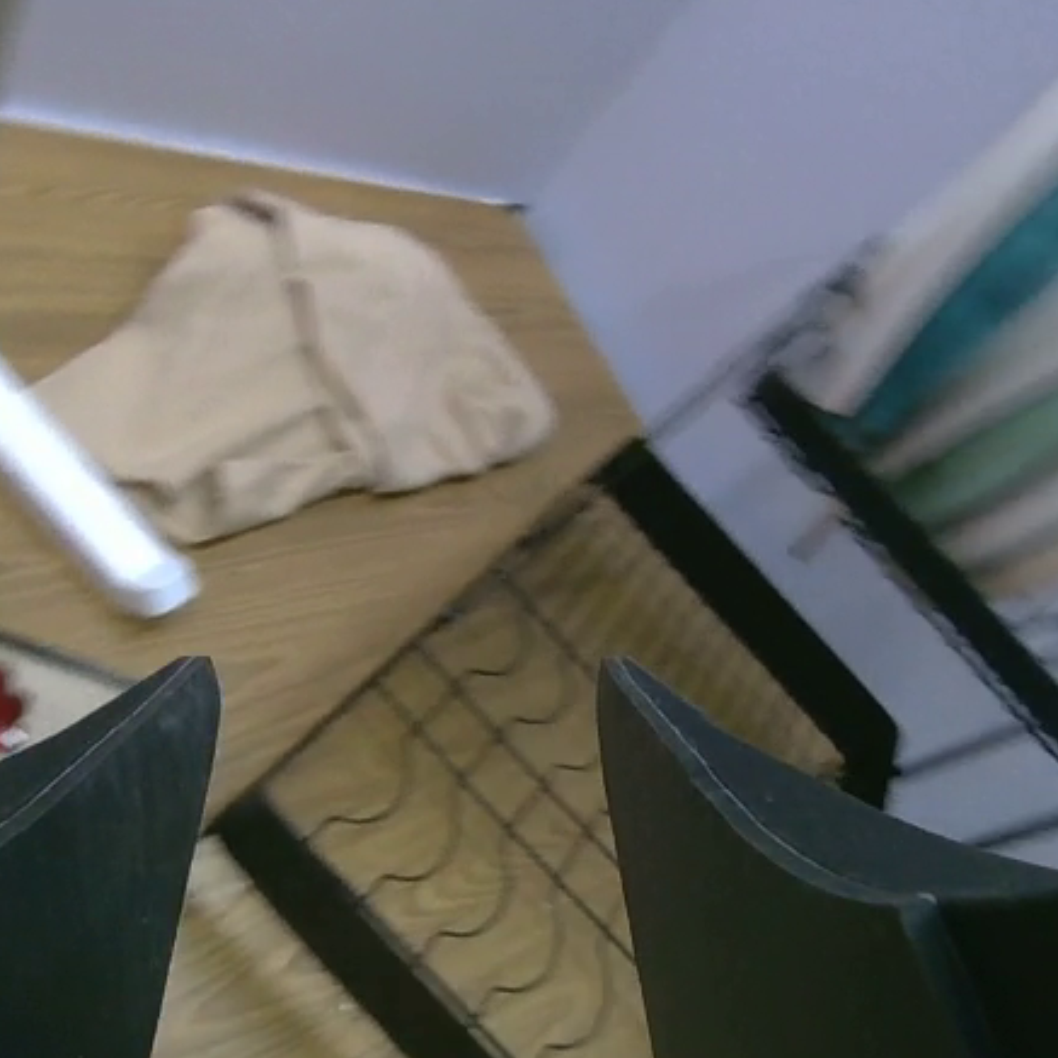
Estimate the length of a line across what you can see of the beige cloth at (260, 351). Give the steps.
Physical size ≈ 18.4 cm
Edges: (172, 259), (396, 491)
Apparent size = √((396 − 172)² + (491 − 259)²) = 322 px
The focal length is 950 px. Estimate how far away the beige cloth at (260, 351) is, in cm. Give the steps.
Depth = focal length × physical size / apparent size = 950 × 18.4 / 322 = 54.3 cm
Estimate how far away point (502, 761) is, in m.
0.498
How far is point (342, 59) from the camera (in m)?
0.661
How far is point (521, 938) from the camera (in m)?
0.447
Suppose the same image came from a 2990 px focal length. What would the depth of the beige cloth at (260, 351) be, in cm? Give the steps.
Depth = focal length × physical size / apparent size = 2990 × 18.4 / 322 = 170.9 cm
